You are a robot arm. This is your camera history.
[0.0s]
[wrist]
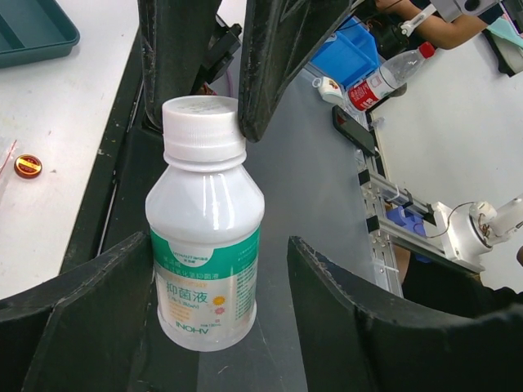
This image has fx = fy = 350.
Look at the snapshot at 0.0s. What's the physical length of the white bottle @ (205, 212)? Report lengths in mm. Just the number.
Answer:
96
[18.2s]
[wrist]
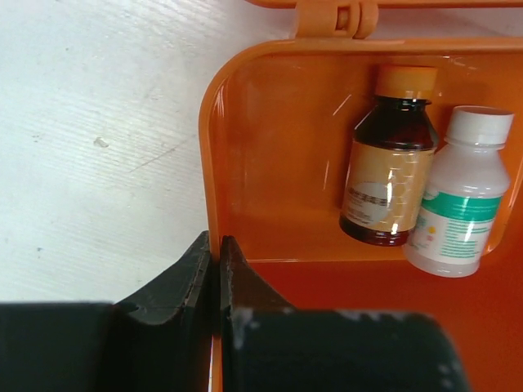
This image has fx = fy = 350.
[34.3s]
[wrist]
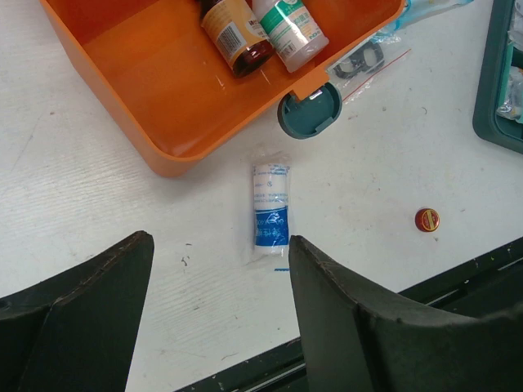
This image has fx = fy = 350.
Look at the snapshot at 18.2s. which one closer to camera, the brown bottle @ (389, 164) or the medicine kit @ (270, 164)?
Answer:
brown bottle
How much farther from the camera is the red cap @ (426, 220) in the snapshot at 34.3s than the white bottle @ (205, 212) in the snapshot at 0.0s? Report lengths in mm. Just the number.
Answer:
270
